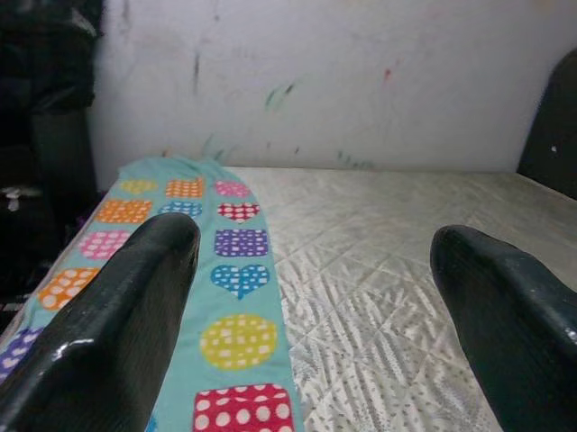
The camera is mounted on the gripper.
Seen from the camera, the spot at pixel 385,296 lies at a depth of 28 inches.
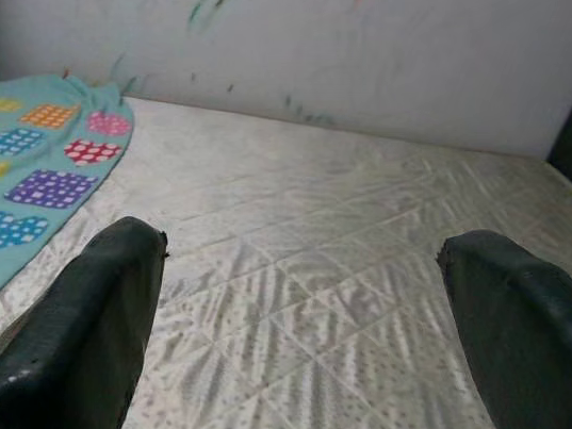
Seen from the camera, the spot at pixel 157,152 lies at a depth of 38 inches.
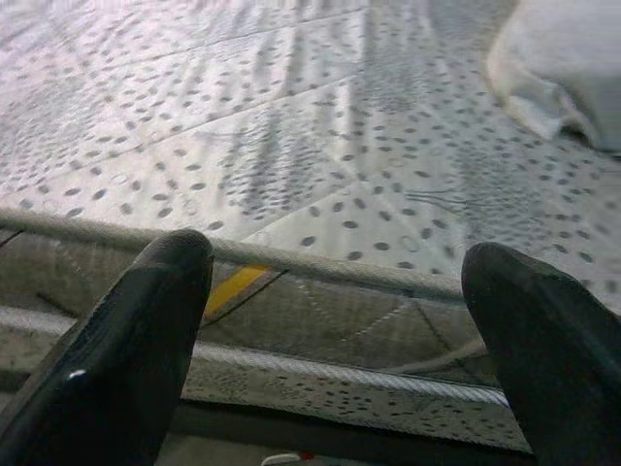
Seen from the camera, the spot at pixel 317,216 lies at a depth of 9 inches.
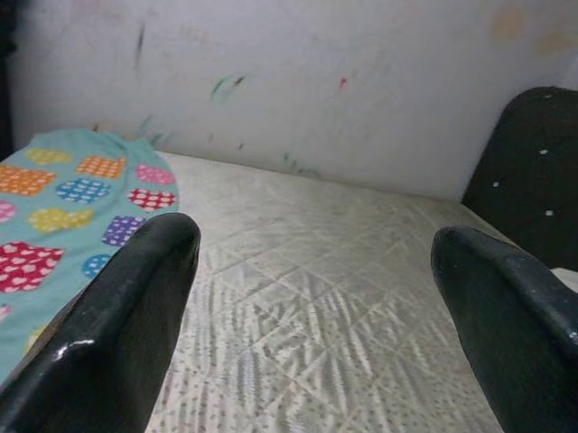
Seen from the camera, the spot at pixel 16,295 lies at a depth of 22 inches.
